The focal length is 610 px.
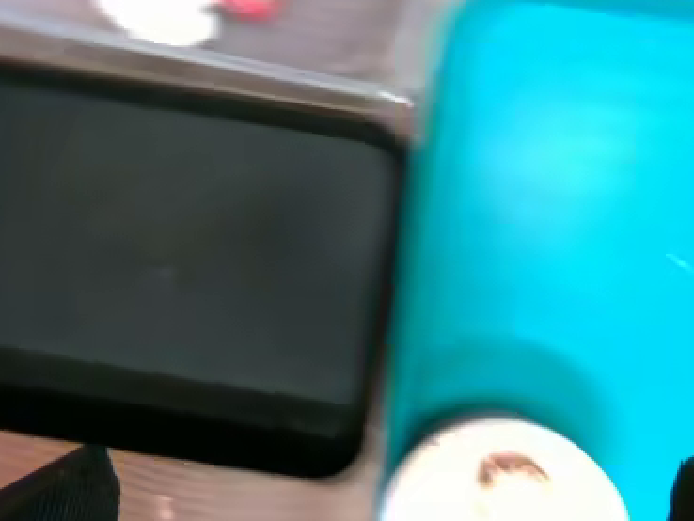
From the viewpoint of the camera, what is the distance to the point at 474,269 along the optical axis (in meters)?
0.332

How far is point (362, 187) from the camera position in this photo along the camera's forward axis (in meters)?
0.330

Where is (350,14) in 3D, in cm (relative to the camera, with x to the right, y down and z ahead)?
(0.3, -12.8, 31.8)

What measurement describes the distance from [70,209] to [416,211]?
192 millimetres

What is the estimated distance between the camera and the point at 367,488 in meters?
0.357

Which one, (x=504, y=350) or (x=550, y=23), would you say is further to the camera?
(x=504, y=350)

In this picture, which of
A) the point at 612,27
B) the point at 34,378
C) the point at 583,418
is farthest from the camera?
the point at 34,378

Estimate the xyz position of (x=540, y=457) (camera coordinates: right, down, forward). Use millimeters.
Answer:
(103, 104, 314)

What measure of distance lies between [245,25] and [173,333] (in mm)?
174

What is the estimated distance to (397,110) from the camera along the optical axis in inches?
12.62

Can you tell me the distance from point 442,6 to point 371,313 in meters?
0.166

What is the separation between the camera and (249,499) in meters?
0.367

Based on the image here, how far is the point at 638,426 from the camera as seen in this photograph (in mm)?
336

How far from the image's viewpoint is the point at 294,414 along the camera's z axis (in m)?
0.354

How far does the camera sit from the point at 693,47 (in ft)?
0.994

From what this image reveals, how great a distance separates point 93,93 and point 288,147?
0.109 m

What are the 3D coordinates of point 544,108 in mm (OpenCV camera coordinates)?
(105, -81, 316)

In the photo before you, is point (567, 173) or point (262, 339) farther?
point (262, 339)

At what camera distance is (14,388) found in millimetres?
368

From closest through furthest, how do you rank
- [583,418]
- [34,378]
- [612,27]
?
1. [612,27]
2. [583,418]
3. [34,378]

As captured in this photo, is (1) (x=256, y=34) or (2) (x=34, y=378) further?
(2) (x=34, y=378)

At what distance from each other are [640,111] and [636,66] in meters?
0.023

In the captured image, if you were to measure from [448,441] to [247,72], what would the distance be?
0.713 feet
